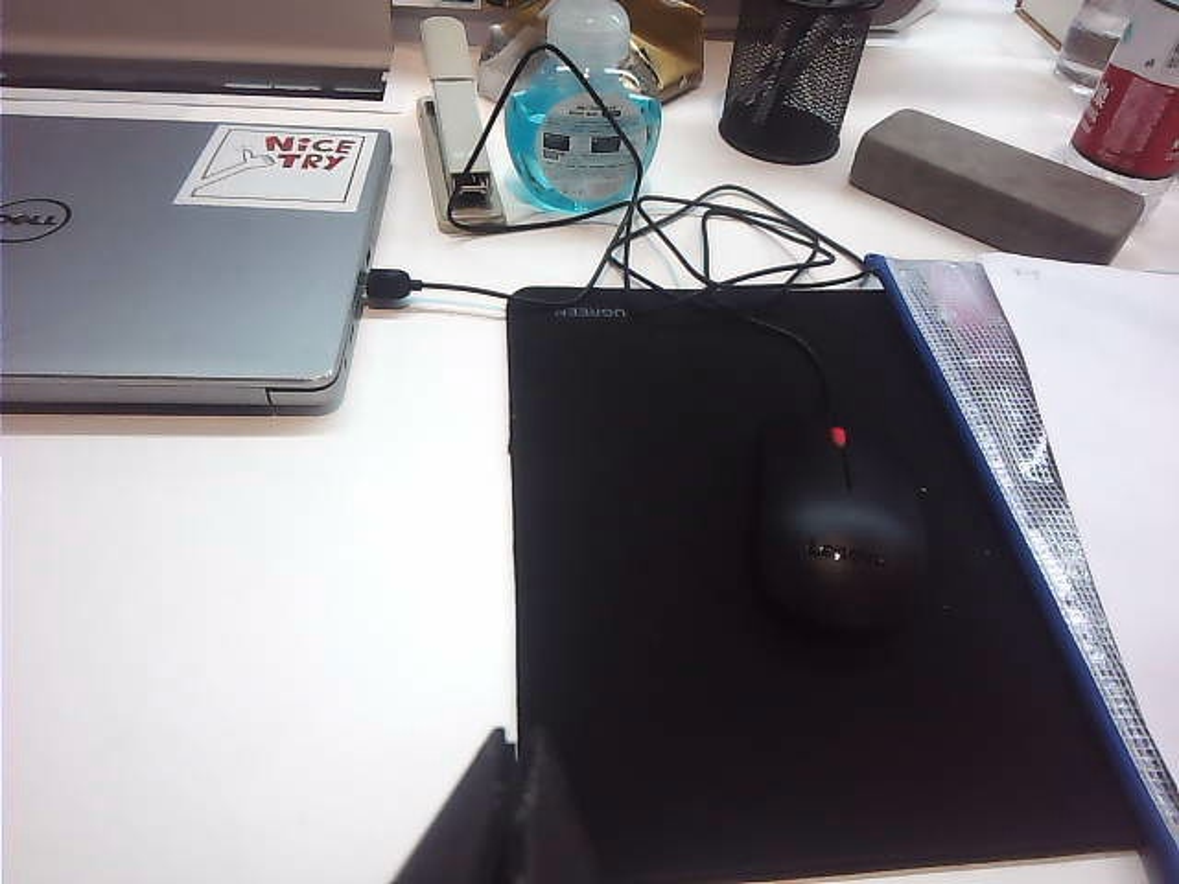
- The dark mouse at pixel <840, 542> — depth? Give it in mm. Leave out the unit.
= 296
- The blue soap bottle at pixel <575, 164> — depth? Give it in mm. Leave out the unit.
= 470
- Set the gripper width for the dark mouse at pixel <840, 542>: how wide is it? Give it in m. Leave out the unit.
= 0.059
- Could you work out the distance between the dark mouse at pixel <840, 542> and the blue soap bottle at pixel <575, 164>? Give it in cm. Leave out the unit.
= 27.6
